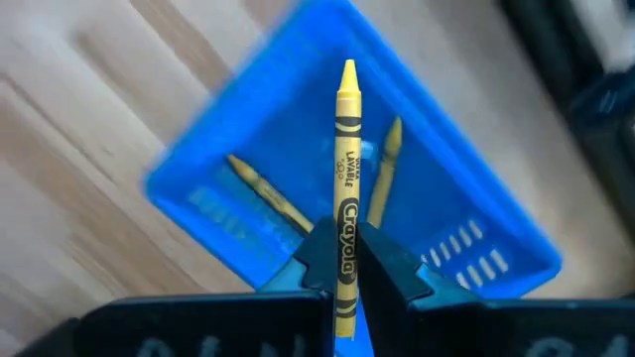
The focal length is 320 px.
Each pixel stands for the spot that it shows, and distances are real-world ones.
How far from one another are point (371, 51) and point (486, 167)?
0.064 m

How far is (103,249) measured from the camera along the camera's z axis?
0.221 meters

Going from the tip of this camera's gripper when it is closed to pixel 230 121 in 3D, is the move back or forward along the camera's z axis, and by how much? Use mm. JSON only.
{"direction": "forward", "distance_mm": 32}

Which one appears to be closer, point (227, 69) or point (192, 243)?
point (227, 69)

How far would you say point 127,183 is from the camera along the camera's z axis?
20.1 centimetres

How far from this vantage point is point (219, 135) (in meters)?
0.146

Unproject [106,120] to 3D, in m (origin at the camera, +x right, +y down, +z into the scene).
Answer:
(-0.126, -0.034, 0.186)

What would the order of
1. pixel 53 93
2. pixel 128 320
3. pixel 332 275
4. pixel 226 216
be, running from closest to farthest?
pixel 128 320, pixel 332 275, pixel 226 216, pixel 53 93

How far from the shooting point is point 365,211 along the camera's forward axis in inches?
7.44

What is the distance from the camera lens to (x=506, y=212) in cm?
14.2

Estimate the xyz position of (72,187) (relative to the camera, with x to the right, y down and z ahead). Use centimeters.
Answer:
(-16.0, 0.5, 20.4)

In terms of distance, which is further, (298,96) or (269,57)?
(298,96)

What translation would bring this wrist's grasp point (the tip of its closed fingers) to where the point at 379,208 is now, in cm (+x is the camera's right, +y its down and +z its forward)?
(2.1, -0.2, 7.6)

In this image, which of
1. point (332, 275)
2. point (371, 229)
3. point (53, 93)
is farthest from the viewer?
point (53, 93)

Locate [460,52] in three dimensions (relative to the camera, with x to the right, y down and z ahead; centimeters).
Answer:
(6.9, -6.4, 16.0)

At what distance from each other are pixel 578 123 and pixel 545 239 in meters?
0.062

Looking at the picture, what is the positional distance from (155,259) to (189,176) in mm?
103

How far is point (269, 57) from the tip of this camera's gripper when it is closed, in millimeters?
69

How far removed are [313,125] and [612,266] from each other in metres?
0.204

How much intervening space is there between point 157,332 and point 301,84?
0.481ft

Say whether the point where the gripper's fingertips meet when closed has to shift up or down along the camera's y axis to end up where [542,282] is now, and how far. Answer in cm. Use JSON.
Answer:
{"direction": "down", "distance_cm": 2.7}

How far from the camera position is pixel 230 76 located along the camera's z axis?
172mm

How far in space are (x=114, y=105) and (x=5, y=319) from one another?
212mm

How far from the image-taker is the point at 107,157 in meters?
0.195

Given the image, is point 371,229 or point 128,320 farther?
point 371,229

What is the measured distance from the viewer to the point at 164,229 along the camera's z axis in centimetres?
21.2

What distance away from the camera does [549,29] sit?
0.143 metres
